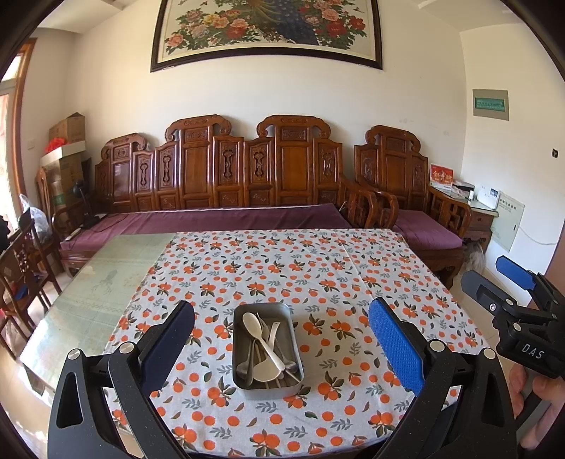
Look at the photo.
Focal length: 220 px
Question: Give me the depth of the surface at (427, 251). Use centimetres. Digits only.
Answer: 105.6

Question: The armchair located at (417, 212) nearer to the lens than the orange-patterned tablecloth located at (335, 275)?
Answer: no

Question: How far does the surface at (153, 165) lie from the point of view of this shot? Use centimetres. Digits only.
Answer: 140.0

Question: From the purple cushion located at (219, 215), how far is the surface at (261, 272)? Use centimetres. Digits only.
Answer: 80.7

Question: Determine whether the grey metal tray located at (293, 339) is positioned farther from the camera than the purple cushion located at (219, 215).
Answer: no

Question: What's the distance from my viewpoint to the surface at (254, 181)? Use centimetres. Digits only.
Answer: 147.9

